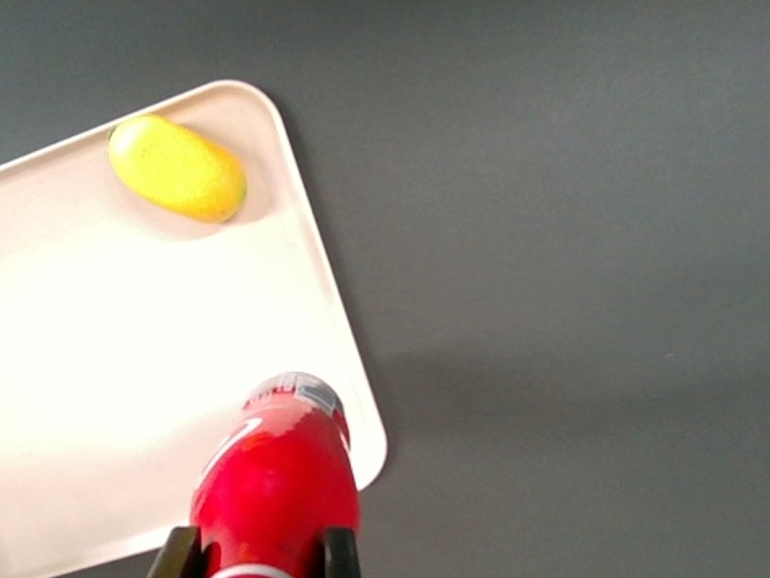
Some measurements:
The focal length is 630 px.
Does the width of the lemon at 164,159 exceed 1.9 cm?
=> Yes.
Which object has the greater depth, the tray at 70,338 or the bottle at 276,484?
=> The tray is deeper.
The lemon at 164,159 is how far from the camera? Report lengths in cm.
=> I'd say 34 cm.
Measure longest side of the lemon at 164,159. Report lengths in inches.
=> I make the lemon at 164,159 about 3 in.
